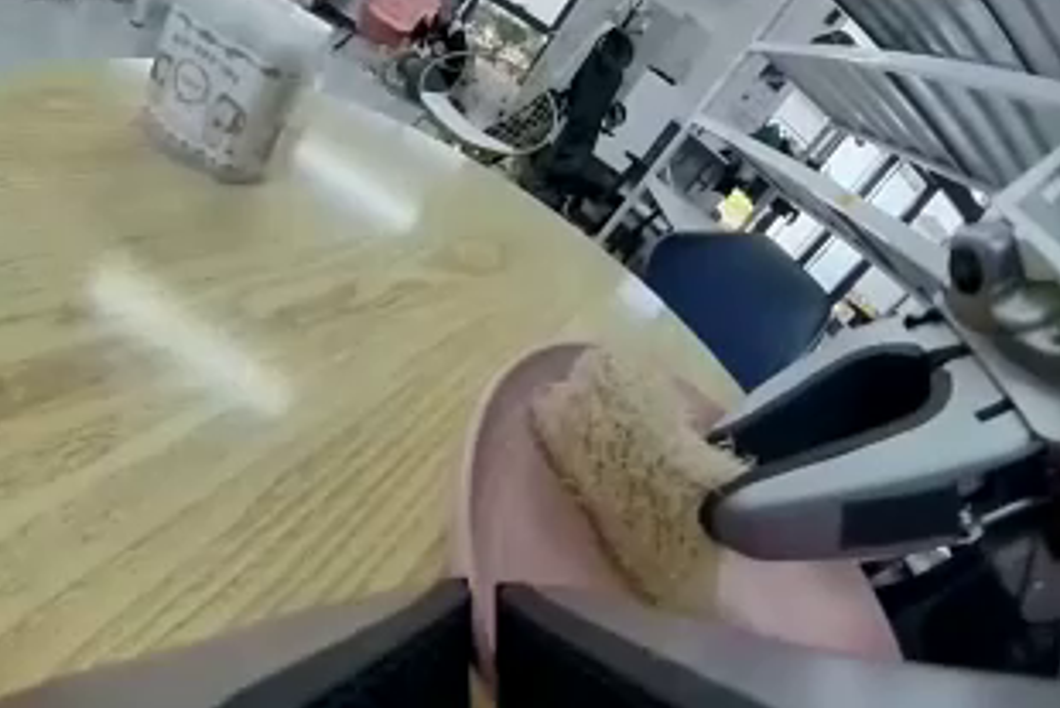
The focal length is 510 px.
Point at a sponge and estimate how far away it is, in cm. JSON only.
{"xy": [620, 442], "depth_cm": 16.3}
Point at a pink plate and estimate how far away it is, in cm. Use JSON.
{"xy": [521, 528], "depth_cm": 15.4}
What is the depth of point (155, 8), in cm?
262.6
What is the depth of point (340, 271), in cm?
23.0
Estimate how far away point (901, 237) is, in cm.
90.8
